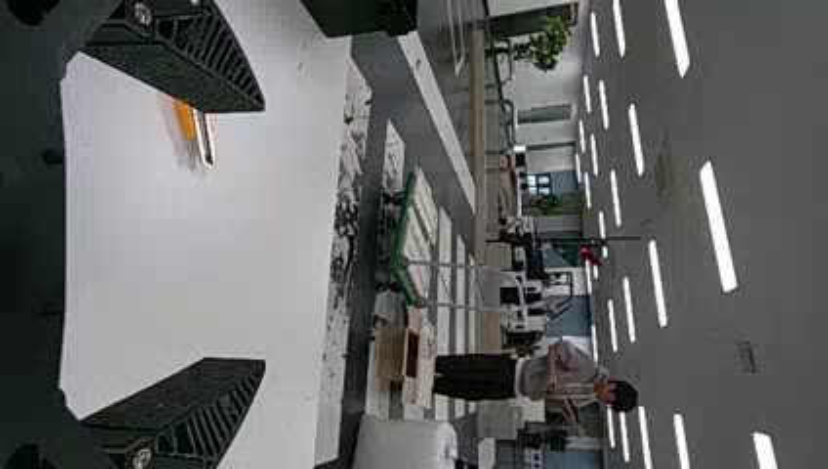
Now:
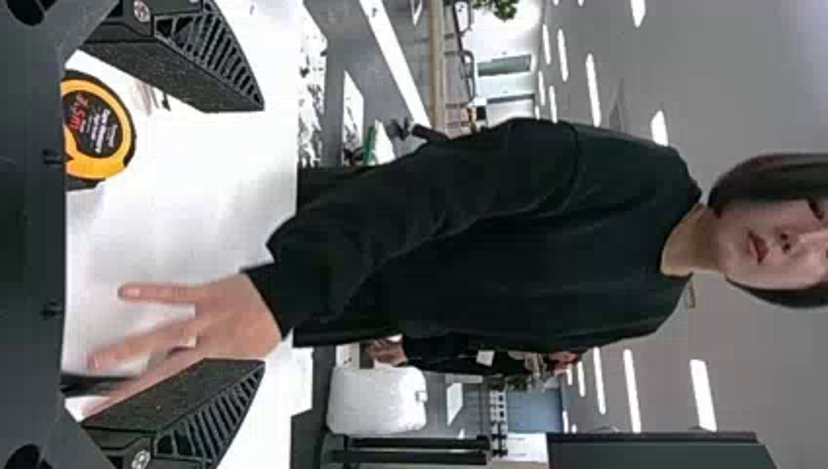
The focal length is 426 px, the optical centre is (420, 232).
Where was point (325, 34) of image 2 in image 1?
[370, 84]
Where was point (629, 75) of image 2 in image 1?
[674, 124]
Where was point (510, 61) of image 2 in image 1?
[550, 110]
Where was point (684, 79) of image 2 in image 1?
[734, 129]
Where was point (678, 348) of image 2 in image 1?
[736, 416]
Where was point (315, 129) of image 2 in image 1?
[356, 174]
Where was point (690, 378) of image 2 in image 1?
[753, 452]
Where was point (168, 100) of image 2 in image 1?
[212, 152]
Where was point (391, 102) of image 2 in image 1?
[431, 148]
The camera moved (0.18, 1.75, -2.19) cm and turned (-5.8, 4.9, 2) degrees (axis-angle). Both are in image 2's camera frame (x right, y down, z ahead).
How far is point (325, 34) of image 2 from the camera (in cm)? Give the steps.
Match in image 1: (370, 84)
Lens distortion: small
With the camera's turn undone = (370, 84) rotated by (5.8, -4.9, -2) degrees = (323, 34)
Disparity in x = 323 - 325 = -2 px, too small to triangulate
Depth by eye ≈ 276.6 cm
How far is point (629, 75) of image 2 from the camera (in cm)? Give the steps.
Match in image 1: (674, 124)
Lens distortion: small
With the camera's turn undone = (674, 124) rotated by (5.8, -4.9, -2) degrees = (629, 75)
Disparity in x = 629 - 629 = 0 px, too small to triangulate
Depth by eye ≈ 532.6 cm
